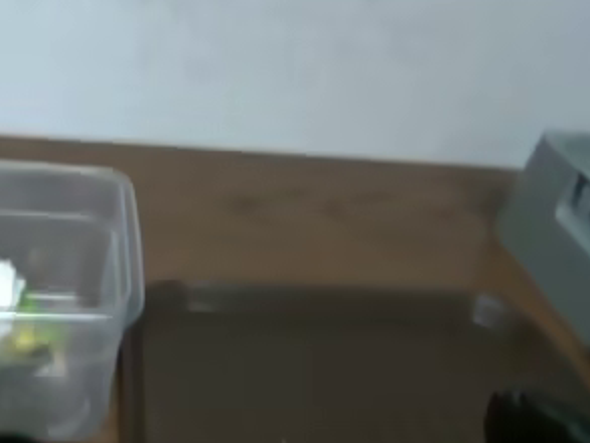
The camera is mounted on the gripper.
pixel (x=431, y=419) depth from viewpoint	42.1 cm
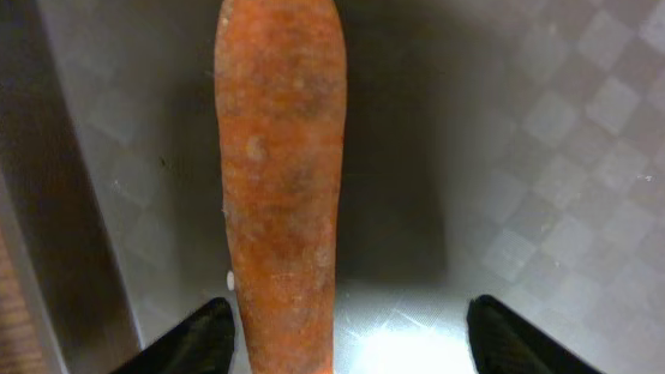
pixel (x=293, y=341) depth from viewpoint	9.1 cm
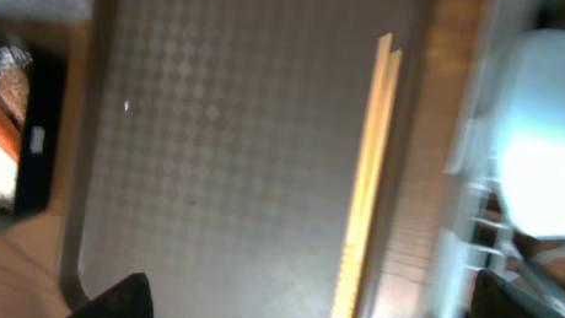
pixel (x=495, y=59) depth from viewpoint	24.5 cm
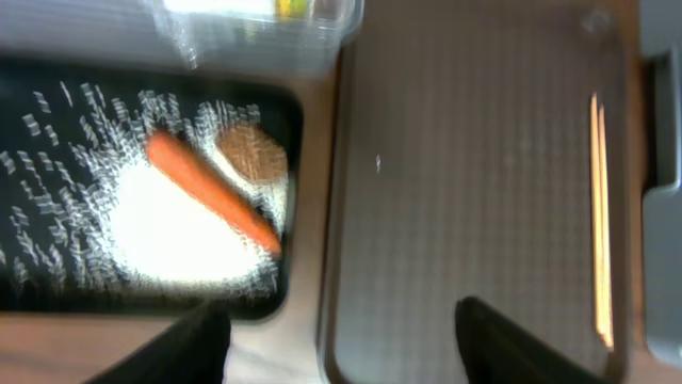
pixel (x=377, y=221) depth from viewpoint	31.7 cm
